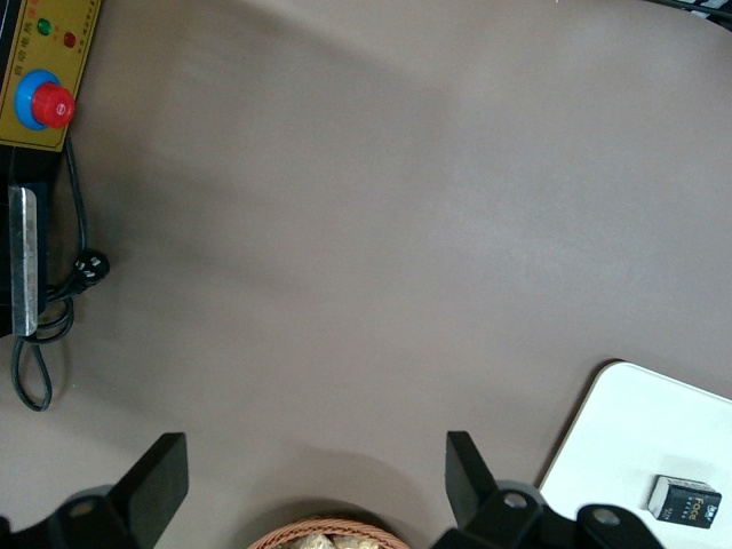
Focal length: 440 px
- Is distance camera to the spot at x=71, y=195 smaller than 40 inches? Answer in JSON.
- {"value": true}
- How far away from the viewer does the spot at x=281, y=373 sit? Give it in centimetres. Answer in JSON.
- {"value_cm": 53.3}
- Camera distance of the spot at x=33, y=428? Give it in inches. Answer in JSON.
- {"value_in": 21.9}
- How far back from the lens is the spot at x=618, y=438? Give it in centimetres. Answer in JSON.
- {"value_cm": 55.0}
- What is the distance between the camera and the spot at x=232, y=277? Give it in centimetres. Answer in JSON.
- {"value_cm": 51.3}
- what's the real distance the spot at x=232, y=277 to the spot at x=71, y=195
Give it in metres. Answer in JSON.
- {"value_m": 0.202}
